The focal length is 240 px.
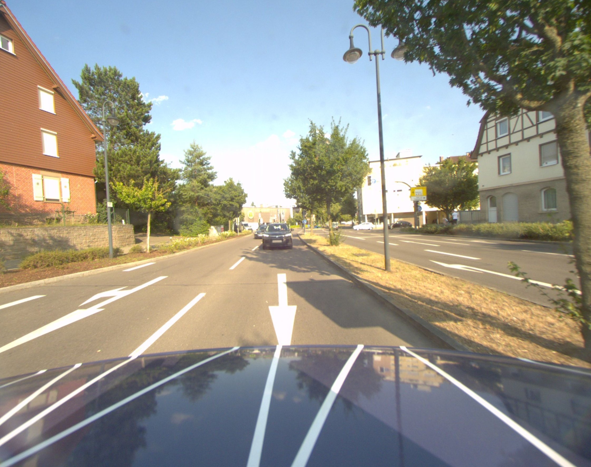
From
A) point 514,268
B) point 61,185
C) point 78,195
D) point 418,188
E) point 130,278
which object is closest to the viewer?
point 130,278

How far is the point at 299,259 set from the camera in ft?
36.9

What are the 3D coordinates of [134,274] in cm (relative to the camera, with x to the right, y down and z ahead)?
(-593, 148, 841)

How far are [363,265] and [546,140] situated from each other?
17.8 meters

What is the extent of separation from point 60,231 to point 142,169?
723cm

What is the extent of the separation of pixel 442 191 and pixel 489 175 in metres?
12.7

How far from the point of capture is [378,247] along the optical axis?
15.7 metres

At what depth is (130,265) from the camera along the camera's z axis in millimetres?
9549

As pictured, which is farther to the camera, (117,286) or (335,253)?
(335,253)

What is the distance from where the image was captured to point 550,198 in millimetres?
17265

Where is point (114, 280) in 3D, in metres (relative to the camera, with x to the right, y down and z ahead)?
(-5.94, 1.51, 7.48)

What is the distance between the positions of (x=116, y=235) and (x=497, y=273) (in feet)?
68.6

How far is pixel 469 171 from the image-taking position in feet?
97.5

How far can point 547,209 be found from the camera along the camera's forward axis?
17638 millimetres

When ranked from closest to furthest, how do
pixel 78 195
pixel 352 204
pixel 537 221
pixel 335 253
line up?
1. pixel 335 253
2. pixel 78 195
3. pixel 537 221
4. pixel 352 204

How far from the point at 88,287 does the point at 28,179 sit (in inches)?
539

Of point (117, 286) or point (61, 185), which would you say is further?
point (61, 185)

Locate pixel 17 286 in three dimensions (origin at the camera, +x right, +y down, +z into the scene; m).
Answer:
(-7.67, 1.45, 6.11)

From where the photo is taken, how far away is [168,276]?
7.92 m

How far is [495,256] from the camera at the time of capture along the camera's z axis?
1110 centimetres

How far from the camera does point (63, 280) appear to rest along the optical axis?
7.01 metres

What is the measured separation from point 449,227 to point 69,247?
28.5m

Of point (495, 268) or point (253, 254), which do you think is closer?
point (495, 268)
